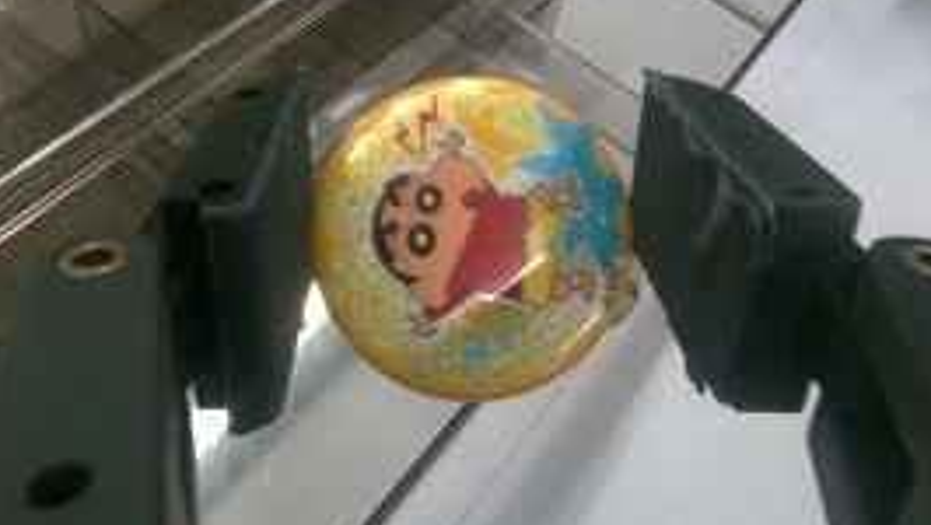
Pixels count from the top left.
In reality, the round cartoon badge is 0.039 m wide.
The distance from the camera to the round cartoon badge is 0.094 m.
